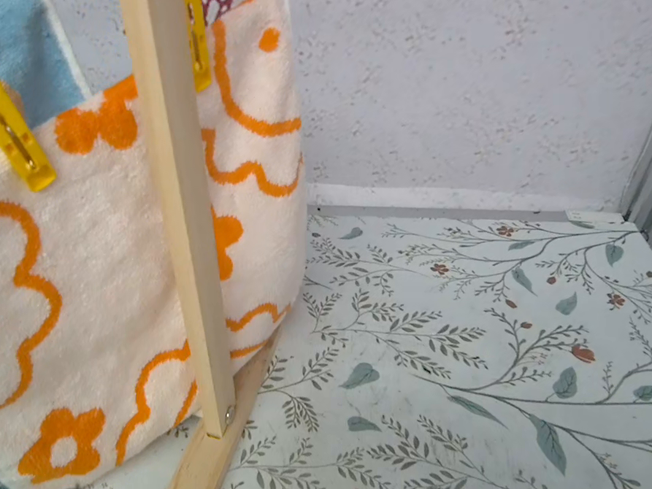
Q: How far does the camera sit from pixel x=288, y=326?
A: About 420 mm.
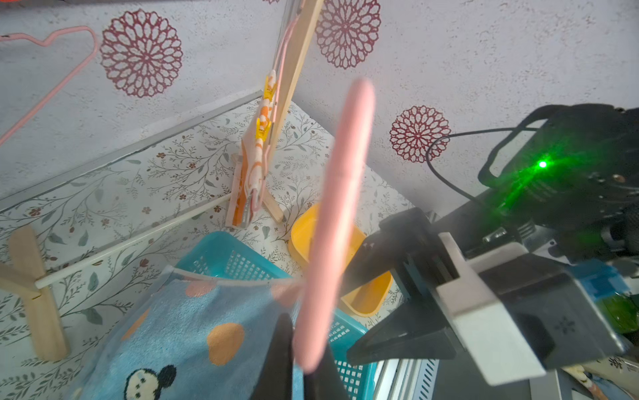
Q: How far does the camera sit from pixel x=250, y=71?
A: About 758 mm.
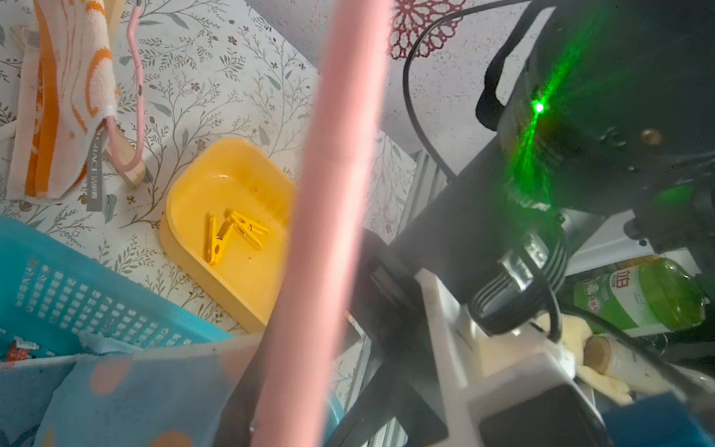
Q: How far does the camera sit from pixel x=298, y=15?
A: About 738 mm.
